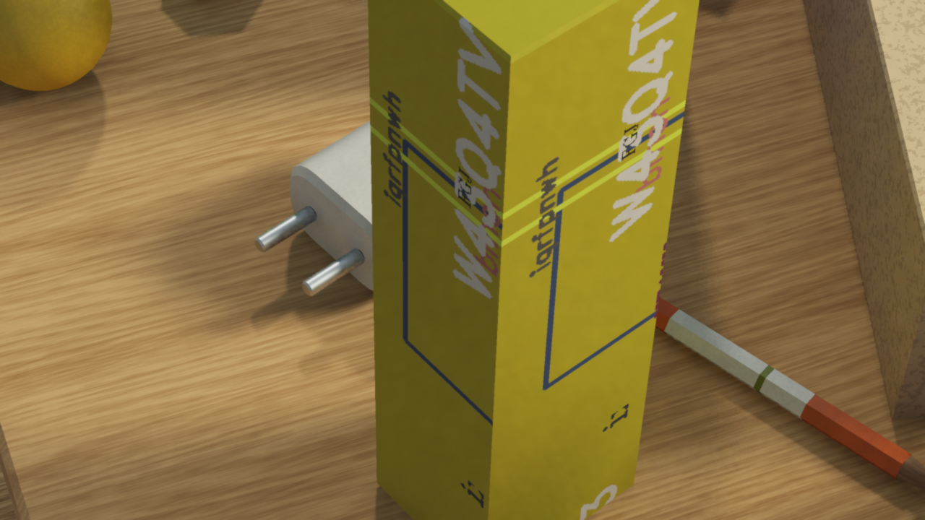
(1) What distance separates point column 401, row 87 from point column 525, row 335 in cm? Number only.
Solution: 6.0
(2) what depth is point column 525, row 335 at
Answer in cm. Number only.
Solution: 44.2
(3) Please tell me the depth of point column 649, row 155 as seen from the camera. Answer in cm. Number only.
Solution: 43.1
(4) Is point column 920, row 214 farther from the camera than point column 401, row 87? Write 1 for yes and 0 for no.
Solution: 1
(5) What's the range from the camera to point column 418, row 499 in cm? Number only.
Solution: 50.8
